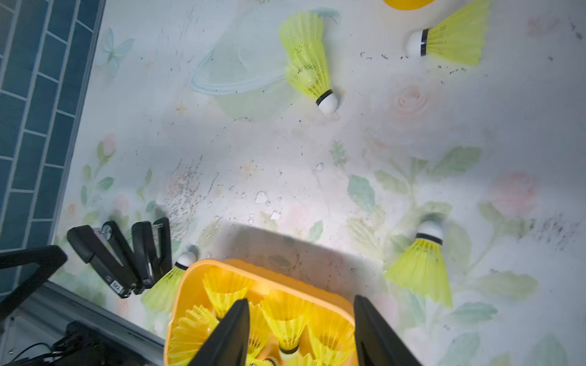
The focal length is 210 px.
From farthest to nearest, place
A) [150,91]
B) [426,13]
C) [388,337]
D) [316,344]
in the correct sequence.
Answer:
1. [150,91]
2. [426,13]
3. [316,344]
4. [388,337]

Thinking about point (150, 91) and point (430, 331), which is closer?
point (430, 331)

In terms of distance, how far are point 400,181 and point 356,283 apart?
0.136m

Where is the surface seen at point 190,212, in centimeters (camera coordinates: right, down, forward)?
(-18.2, 3.8, 35.8)

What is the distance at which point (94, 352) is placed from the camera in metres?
0.358

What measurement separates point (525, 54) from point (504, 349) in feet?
1.020

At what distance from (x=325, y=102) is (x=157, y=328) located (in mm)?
444

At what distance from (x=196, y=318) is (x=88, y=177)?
0.408m

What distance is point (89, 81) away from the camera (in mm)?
482

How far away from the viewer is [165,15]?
0.426 meters

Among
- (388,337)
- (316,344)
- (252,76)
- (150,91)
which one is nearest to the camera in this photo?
(388,337)

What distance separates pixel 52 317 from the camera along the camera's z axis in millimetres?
437

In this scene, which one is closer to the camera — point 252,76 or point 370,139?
point 370,139

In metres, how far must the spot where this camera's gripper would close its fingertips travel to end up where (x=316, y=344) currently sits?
0.177

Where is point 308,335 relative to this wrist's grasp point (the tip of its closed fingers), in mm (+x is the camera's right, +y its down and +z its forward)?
(16, 116, 156)

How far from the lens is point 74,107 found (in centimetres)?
51.6

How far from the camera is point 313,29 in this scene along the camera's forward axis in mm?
279

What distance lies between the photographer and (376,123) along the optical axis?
281 millimetres

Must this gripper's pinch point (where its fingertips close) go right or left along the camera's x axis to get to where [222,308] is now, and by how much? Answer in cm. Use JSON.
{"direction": "left", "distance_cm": 9.7}

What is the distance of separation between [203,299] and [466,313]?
32.7cm

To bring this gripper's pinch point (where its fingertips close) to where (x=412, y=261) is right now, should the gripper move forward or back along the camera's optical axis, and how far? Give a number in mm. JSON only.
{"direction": "forward", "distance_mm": 132}

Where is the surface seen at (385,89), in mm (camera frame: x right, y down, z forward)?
(124, -127, 282)

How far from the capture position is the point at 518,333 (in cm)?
21.6

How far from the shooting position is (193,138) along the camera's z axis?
1.221 ft

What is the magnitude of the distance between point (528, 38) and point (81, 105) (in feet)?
2.816

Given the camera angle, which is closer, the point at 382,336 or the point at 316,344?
the point at 382,336

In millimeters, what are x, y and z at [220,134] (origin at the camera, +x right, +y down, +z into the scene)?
(-130, -89, 356)
